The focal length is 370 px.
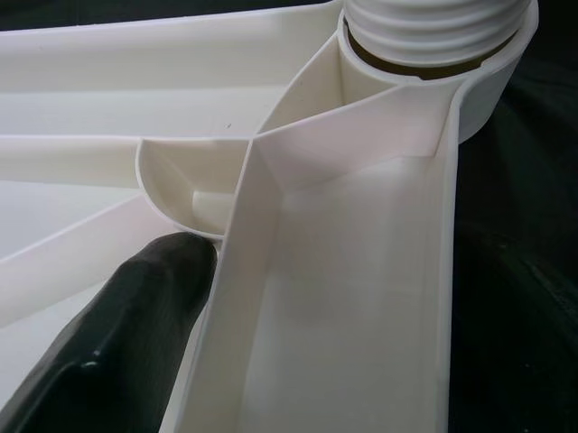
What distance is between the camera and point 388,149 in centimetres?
10.7

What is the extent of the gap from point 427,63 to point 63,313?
0.137 metres

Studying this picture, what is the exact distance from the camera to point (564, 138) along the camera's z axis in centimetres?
10.7

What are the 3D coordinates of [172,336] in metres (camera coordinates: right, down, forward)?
(-0.024, 0.023, 0.072)

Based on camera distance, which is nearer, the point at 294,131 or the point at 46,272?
the point at 294,131

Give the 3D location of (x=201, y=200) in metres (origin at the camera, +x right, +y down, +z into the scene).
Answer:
(-0.031, -0.006, 0.124)

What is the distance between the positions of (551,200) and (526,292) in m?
0.053

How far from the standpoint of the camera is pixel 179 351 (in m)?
0.076

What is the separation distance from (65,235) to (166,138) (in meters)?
0.044

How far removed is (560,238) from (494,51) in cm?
5.3

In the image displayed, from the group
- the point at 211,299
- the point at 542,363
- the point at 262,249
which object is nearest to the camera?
the point at 542,363

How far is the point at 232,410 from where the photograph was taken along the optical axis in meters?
0.092

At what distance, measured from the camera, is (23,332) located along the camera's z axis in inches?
5.05

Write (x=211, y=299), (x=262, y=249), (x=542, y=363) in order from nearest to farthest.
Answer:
(x=542, y=363), (x=211, y=299), (x=262, y=249)

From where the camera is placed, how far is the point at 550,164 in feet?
0.345

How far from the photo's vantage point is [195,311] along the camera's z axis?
0.084 metres

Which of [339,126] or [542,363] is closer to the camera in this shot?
[542,363]

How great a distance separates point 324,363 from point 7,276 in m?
0.105

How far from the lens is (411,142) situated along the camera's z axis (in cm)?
10.4

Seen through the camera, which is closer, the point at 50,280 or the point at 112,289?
the point at 112,289

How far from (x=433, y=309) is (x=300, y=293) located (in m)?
0.041

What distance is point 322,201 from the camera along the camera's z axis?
113 millimetres

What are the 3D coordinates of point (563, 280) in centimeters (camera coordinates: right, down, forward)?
(4.7, 1.1, 6.4)
